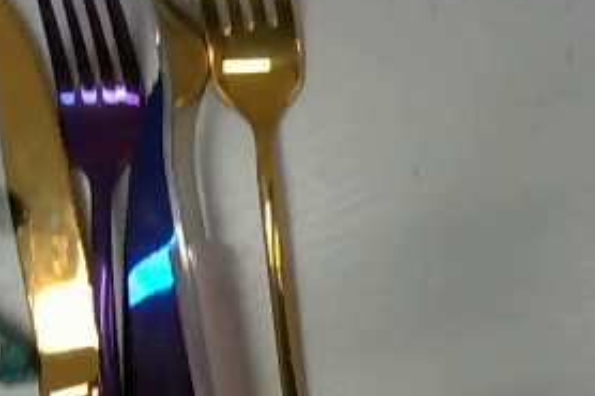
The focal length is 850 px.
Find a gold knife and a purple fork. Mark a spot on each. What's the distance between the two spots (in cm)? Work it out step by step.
Gold knife: at (48, 232), depth: about 21.6 cm
Purple fork: at (101, 99), depth: about 21.3 cm
Difference in the image plane: about 3.7 cm
Depth difference = 21.6 - 21.3 = 0.3 cm
Straight-line distance = sqrt(difference in the image plane^2 + depth difference^2) = sqrt(3.7^2 + 0.3^2) = 3.7 cm
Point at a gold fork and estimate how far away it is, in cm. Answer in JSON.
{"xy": [253, 46], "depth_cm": 20.7}
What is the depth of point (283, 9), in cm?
20.5
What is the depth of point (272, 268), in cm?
20.9
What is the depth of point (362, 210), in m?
0.21
